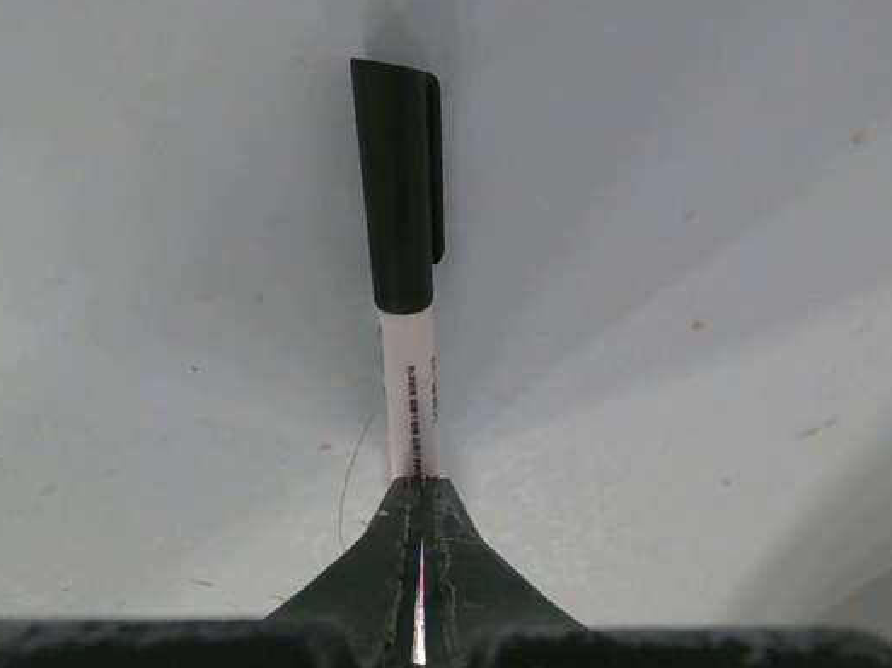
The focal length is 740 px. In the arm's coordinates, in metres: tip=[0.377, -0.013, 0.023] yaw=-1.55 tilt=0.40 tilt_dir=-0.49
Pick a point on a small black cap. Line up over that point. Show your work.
Small black cap: pixel (398, 92)
Where the gripper would land: (412, 461)
Gap right in the picture ≈ -0.003 m
Gap up in the picture ≈ 0.076 m
Picture right, in the arm's axes = (cos(yaw), sin(yaw)) = (cos(-1.55), sin(-1.55)) = (0.021, -1.000)
Picture up, in the arm's axes = (-sin(yaw), cos(yaw)) = (1.000, 0.021)
Move = gap right · picture right + gap up · picture up = -0.003 · (0.021, -1.000) + 0.076 · (1.000, 0.021) = (0.076, 0.005) m
Target = tip + move = (0.377, -0.013) + (0.076, 0.005) = (0.453, -0.008) m
Distance to move = √(0.076² + 0.005²) = 0.076 m
Lined up before the move (within 0.02 m)? 0.076 ≥ 0.02, so no
